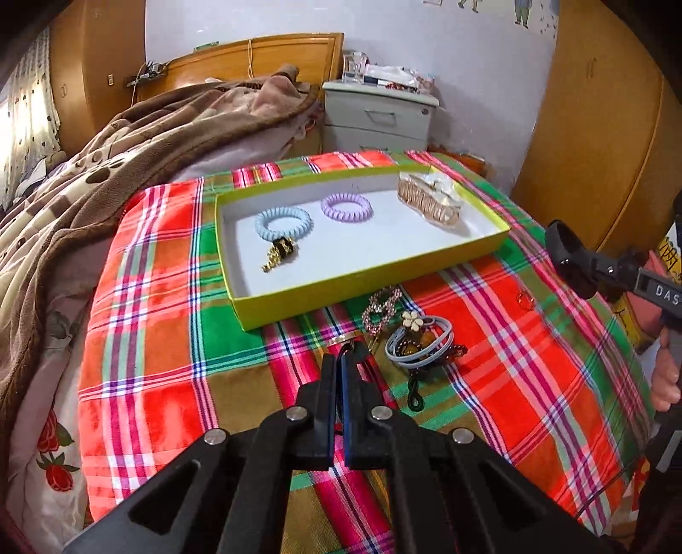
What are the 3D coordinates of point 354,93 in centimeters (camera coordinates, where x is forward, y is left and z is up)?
(70.9, -5.7, 68.0)

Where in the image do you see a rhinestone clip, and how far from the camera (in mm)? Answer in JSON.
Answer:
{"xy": [382, 307], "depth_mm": 192}

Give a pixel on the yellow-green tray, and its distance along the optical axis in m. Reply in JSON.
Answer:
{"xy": [299, 298], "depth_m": 0.172}

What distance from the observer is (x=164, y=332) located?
0.549 ft

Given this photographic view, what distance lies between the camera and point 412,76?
78.0cm

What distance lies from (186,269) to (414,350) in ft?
0.662

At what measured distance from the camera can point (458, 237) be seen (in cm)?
26.5

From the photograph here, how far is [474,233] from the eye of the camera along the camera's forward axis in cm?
27.4

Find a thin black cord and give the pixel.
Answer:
(348,348)

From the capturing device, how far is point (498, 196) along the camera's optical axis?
0.350m

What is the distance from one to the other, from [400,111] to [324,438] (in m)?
0.963

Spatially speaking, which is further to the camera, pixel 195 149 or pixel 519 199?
pixel 519 199

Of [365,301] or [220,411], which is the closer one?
[220,411]

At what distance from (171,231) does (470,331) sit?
30.7 cm

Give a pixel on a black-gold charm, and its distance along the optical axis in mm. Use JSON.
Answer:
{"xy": [279, 254], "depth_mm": 214}

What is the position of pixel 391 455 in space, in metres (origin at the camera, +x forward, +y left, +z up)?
(0.061, -0.015, -0.045)

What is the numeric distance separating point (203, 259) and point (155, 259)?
5.8 cm

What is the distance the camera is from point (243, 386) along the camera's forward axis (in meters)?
0.150

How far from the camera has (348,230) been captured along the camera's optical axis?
253 millimetres

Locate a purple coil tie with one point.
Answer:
(346, 207)

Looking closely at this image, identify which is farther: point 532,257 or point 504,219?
point 504,219

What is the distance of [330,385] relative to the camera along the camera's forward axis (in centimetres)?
9.6

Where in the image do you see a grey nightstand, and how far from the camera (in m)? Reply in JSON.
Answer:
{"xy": [375, 119], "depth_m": 0.771}
